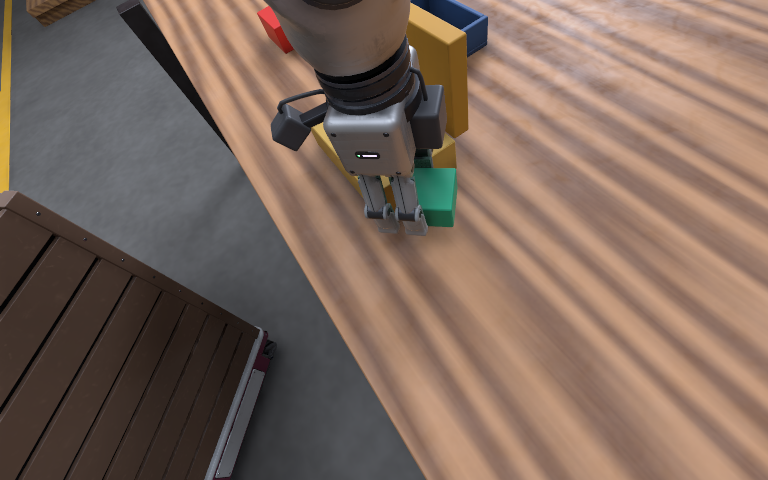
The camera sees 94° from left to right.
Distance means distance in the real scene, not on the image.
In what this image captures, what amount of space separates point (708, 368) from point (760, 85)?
0.36 meters

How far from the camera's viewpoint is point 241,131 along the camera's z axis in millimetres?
604

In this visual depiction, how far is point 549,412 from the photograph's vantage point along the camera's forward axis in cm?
31.3

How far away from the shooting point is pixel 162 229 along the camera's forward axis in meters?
1.65

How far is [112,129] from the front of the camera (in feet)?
7.11

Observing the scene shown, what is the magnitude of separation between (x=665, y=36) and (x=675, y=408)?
1.622ft

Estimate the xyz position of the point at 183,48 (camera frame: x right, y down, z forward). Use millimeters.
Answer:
(-443, -423, 798)

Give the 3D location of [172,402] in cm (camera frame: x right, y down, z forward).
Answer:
(-47.5, 36.5, 81.2)

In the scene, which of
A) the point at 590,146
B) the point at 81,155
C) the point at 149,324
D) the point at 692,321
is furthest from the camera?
the point at 81,155

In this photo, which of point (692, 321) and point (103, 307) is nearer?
point (692, 321)

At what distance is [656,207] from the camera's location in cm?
38.4

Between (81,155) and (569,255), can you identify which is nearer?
(569,255)

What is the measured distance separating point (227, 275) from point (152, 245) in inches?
18.08

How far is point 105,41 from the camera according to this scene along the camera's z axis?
9.296 ft

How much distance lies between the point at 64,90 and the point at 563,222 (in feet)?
11.29

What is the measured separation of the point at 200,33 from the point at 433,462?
0.95 m

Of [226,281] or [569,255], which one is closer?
[569,255]

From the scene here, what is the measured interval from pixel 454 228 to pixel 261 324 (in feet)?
3.50

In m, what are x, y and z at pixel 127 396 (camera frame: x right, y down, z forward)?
(-0.502, 0.306, 0.707)

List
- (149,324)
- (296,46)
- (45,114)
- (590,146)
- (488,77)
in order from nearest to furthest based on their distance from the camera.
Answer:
1. (296,46)
2. (590,146)
3. (488,77)
4. (149,324)
5. (45,114)

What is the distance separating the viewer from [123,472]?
710 mm

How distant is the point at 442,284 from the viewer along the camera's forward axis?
0.39 metres

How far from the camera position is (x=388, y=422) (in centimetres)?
104.9
